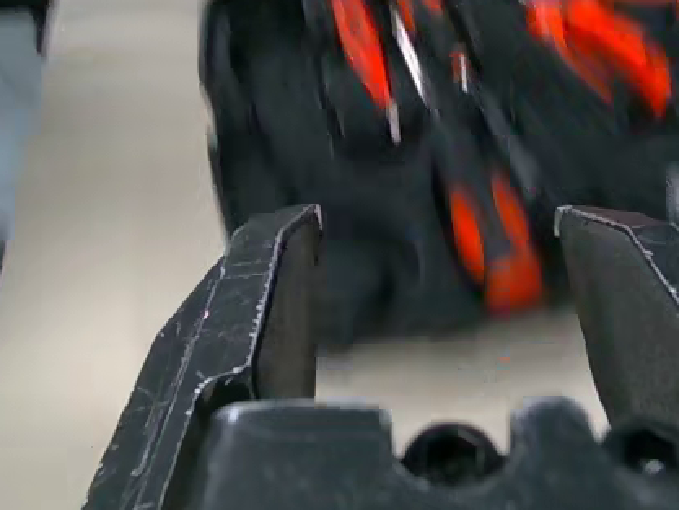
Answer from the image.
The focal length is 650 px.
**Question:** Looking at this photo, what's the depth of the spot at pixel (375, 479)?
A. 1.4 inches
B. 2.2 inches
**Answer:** B

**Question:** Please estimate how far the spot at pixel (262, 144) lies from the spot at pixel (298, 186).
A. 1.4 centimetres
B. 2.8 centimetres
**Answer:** B

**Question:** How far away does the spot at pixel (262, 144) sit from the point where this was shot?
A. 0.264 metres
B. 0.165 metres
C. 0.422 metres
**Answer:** A

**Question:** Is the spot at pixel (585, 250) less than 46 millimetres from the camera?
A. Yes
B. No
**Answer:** B

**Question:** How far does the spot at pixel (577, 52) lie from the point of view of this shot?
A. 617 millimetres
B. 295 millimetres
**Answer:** B

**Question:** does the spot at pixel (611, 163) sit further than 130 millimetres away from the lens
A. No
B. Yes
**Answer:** B

